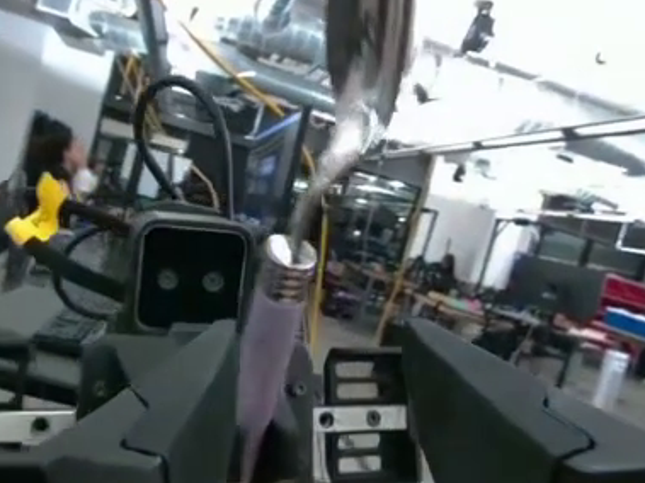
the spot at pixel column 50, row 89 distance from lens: 4.93 m
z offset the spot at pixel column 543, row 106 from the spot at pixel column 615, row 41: 0.98 m
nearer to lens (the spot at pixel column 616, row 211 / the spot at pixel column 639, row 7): the spot at pixel column 639, row 7
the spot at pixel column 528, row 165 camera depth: 5.34 m
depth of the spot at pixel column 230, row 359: 0.09 m
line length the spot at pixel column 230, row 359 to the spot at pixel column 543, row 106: 5.43 m
